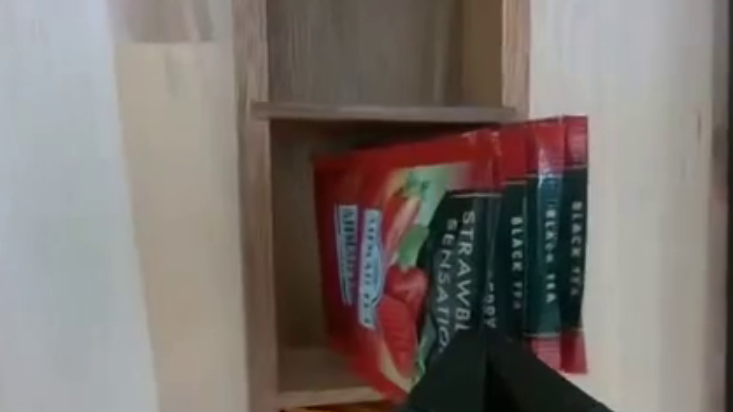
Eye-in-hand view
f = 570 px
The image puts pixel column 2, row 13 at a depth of 7.3 inches.
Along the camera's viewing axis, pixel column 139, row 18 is 7.5 inches out.
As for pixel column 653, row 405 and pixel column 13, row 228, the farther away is pixel column 653, row 405.
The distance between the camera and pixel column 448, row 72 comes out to 7.8 inches.
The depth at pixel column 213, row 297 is 7.8 inches.
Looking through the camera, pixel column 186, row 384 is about 7.8 inches away.
